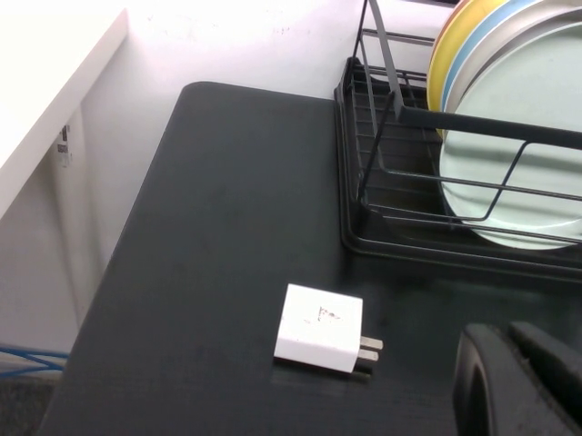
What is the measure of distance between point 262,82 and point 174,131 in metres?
0.19

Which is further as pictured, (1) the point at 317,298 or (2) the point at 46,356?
(2) the point at 46,356

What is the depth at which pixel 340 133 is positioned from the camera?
61.1 centimetres

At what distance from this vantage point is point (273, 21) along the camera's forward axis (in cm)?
67.2

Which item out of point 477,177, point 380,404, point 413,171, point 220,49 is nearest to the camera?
point 380,404

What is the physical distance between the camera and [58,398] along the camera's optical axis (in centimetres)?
32.4

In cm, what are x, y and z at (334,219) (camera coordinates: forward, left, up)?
(49.7, -4.2, 0.6)

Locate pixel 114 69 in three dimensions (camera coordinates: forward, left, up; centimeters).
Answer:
(71.2, 22.3, 20.1)

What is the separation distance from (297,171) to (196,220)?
0.13 metres

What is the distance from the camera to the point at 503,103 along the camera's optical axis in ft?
1.41

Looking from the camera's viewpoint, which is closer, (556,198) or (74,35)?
(556,198)

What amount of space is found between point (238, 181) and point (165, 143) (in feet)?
0.31

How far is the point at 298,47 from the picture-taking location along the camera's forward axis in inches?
27.24

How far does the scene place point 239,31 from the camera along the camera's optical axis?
68.0 cm

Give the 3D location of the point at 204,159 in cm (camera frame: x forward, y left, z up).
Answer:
(54.3, 8.2, 6.6)

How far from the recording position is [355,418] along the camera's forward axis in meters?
0.34

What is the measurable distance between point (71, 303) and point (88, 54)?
498 mm

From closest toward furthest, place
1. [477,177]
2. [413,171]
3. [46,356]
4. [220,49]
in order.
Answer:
1. [477,177]
2. [413,171]
3. [220,49]
4. [46,356]

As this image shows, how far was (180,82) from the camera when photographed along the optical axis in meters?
0.72

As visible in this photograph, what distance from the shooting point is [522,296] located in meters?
0.45

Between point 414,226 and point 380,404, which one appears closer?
point 380,404

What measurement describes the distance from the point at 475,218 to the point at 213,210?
22.3 cm

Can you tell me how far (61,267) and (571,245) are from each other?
2.396 ft
